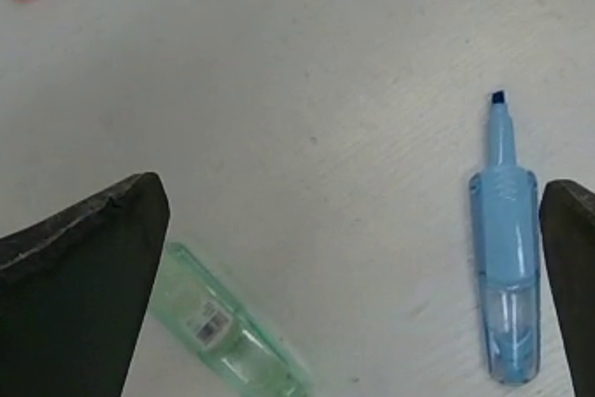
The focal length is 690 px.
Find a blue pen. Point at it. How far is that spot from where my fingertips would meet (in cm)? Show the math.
Where the fingertips would meet: at (349, 193), depth ≈ 14.9 cm
Blue pen: at (502, 188), depth ≈ 27.5 cm
Forward = object depth - fingertip depth = 27.5 - 14.9 = 12.6 cm
Right of the fingertips ≈ 5.7 cm
Down from the fingertips ≈ 1.3 cm
Straight-line distance = √(forward² + right² + down²) = √(12.6² + 5.7² + 1.3²) = 13.9 cm
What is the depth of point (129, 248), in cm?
13.2
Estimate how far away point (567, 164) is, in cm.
28.8
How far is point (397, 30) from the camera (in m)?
0.30
